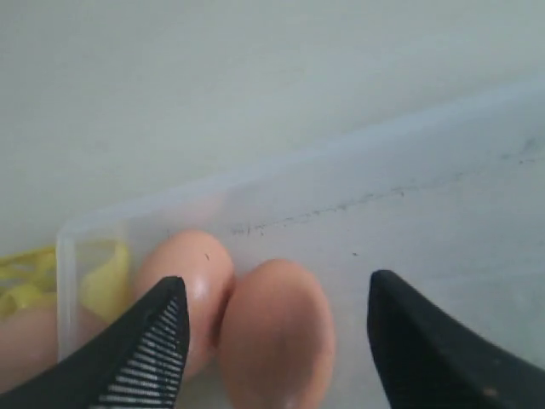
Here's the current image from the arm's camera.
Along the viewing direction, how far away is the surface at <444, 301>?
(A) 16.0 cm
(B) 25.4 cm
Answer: (A) 16.0 cm
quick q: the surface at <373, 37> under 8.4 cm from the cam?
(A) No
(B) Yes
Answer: (A) No
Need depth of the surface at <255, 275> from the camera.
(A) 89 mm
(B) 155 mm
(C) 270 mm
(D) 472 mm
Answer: (B) 155 mm
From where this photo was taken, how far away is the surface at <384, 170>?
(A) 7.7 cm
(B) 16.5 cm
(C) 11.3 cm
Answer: (B) 16.5 cm
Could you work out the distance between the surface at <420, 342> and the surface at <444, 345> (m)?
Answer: 0.006 m
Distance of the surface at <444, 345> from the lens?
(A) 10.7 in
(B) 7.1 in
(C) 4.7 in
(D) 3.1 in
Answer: (D) 3.1 in
